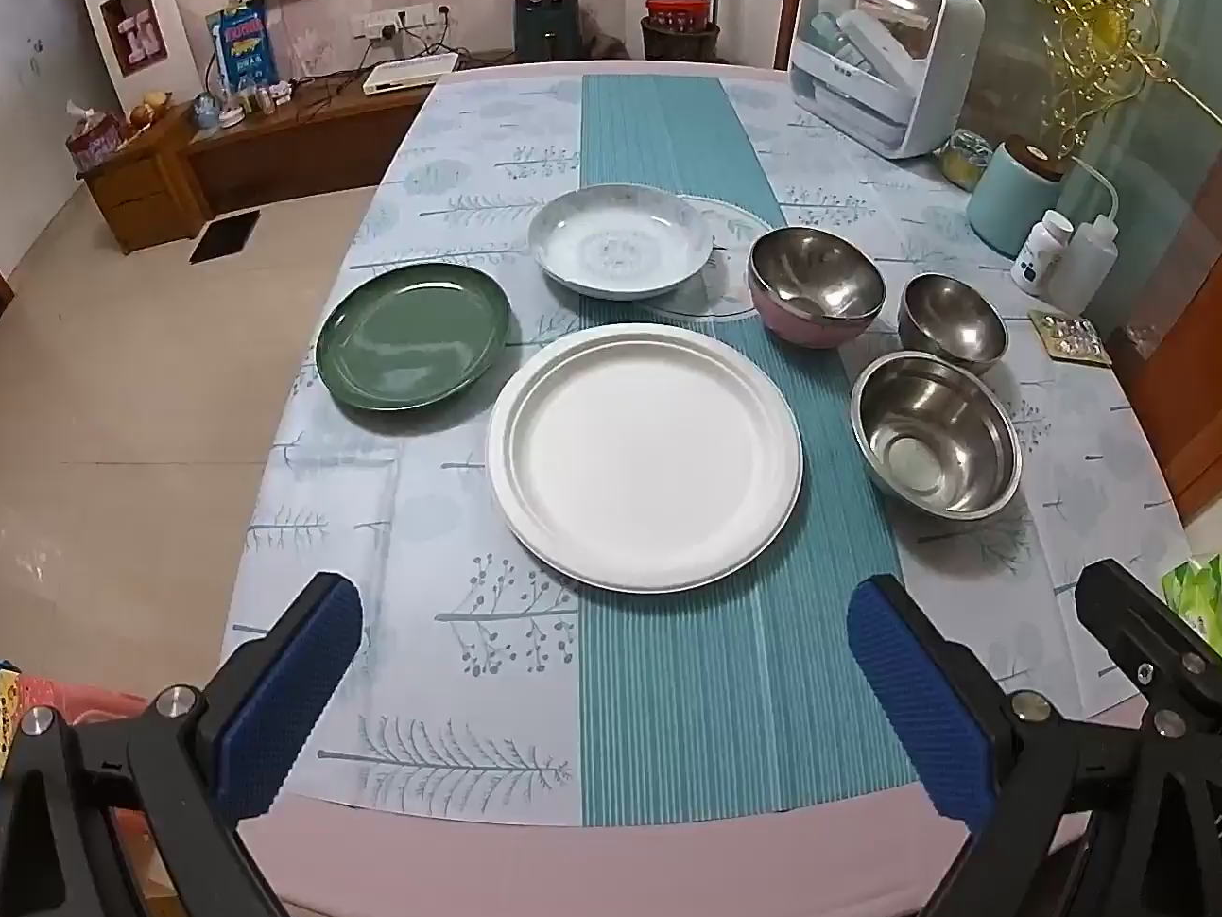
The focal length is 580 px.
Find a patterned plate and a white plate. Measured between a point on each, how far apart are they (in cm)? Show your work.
Patterned plate: at (619, 241), depth ≈ 56.1 cm
White plate: at (645, 456), depth ≈ 42.0 cm
Offset across the image ≈ 20.3 cm
Depth offset = 56.1 − 42.0 = 14.1 cm
Straight-line distance = √(offset across the image² + depth offset²) = √(20.3² + 14.1²) = 24.7 cm
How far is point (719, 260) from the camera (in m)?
0.556
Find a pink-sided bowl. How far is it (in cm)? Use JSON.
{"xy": [816, 285], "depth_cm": 48.3}
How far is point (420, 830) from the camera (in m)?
0.268
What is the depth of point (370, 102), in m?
1.690
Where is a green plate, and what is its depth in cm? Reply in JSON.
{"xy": [414, 333], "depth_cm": 49.2}
